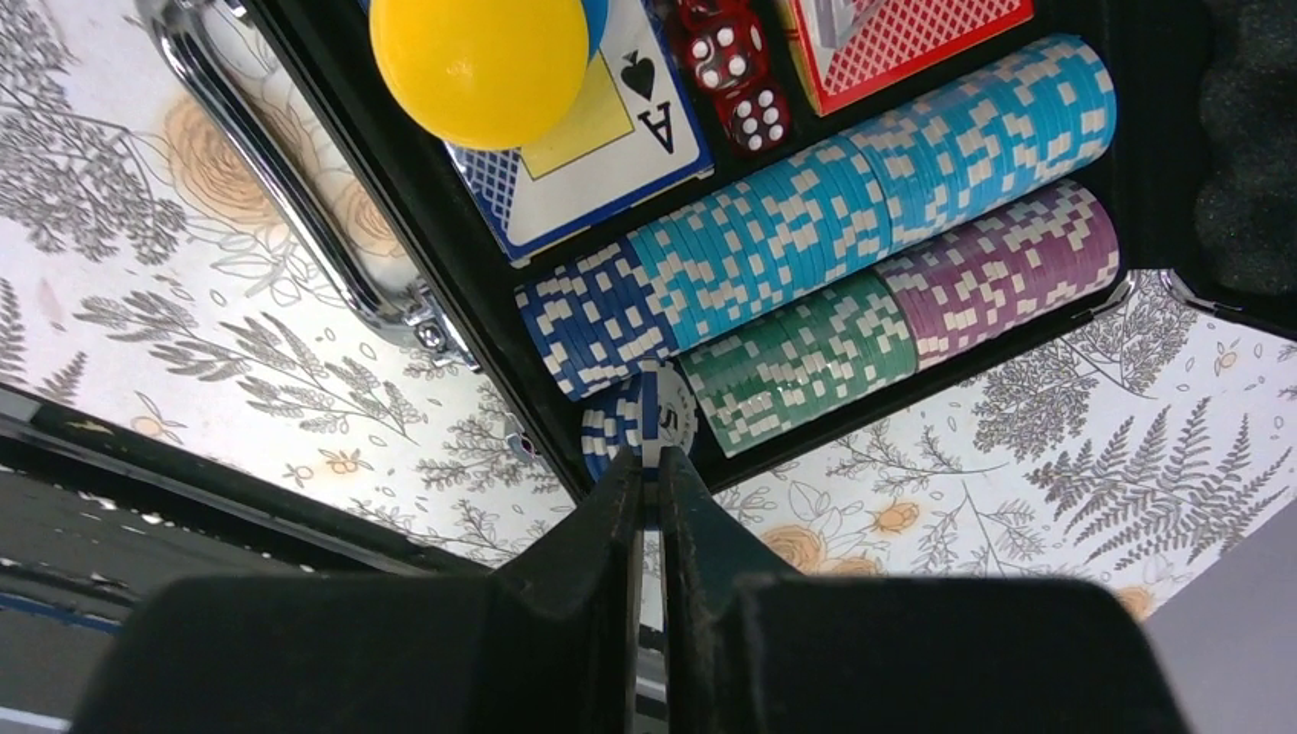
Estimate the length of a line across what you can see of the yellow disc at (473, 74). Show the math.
Physical size: about 4.7 cm
Edge pixels: (383, 74), (583, 74)
Size in the image = 583 - 383 = 200 px
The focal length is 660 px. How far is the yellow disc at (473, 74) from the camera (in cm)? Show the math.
Distance from the camera = focal length * physical size / size in the image = 660 * 4.7 / 200 = 15.5 cm
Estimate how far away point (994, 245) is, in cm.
20.1
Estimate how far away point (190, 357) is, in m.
0.219
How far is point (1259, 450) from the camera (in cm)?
32.5
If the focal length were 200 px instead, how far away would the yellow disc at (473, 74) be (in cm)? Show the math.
Distance from the camera = focal length * physical size / size in the image = 200 * 4.7 / 200 = 4.7 cm
